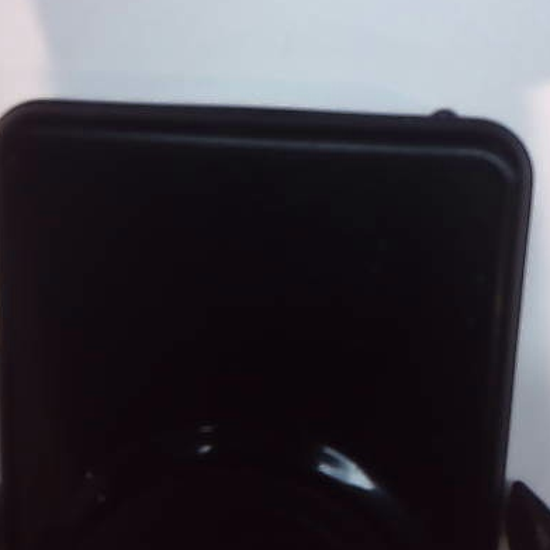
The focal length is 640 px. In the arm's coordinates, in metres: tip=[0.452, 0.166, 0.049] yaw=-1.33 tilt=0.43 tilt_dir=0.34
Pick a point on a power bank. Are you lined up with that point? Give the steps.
Power bank: at (260, 335)
Spot straight below the gripper: (256, 497)
Gap right in the image ~ 0.002 m
Gap up in the image ~ 0.028 m
Image right, in the arm's axes = (cos(yaw), sin(yaw)) = (cos(-1.33), sin(-1.33)) = (0.238, -0.971)
Image up, in the arm's axes = (-sin(yaw), cos(yaw)) = (0.971, 0.238)
Move = gap right * image right + gap up * image up = 0.002 * (0.238, -0.971) + 0.028 * (0.971, 0.238) = (0.028, 0.005) m
Goal = tip + move = (0.452, 0.166) + (0.028, 0.005) = (0.480, 0.171) m
Length of the move = sqrt(0.028**2 + 0.005**2) = 0.028 m
Lined up (within 0.02 m)? 0.028 >= 0.02, so no
